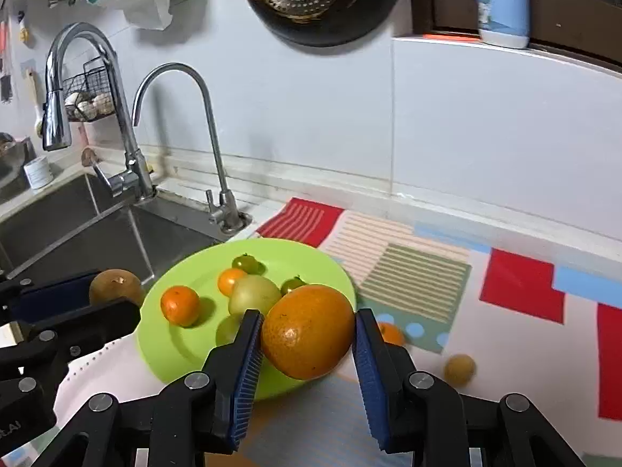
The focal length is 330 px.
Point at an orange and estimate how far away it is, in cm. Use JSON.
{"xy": [307, 333], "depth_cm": 10.1}
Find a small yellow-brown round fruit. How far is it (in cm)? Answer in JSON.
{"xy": [111, 285], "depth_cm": 13.7}
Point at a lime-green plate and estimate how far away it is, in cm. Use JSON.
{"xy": [170, 350], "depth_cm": 27.3}
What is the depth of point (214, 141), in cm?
43.1
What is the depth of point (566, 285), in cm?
29.1
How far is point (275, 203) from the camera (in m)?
0.53
